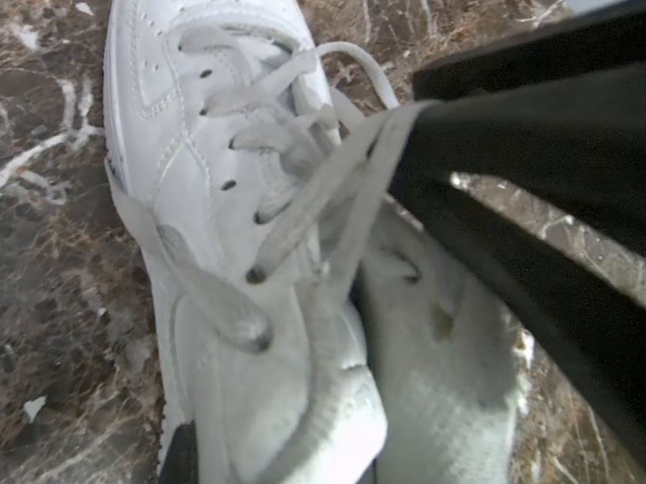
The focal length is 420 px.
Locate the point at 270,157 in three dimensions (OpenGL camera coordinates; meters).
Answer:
(-0.014, 0.020, -0.104)

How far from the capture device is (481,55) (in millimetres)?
93

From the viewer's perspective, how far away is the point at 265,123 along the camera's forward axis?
0.113 m

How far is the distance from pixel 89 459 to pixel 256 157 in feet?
0.405

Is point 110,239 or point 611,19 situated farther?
point 110,239

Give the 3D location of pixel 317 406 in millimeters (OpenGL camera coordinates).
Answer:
(-2, -25, -75)

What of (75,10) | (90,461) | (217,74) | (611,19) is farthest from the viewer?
(75,10)

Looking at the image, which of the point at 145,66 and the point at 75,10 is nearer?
the point at 145,66

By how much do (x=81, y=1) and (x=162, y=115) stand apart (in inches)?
4.35

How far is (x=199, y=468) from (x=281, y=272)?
0.117ft

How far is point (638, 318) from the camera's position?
0.286ft

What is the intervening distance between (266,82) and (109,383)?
0.120 metres

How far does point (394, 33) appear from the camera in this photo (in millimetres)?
284

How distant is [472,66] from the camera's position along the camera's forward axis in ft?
0.311

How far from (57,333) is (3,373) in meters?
0.022

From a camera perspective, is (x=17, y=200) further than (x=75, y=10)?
No

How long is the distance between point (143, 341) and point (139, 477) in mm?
46

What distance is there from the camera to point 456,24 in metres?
0.319

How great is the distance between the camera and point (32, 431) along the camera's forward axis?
135 millimetres

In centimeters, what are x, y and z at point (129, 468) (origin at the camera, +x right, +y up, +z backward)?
(-7.2, -8.0, -15.2)

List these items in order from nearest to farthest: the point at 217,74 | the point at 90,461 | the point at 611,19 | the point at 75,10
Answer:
the point at 611,19 < the point at 217,74 < the point at 90,461 < the point at 75,10

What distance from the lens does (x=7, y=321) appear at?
13.5 cm

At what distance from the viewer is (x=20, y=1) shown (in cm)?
15.5
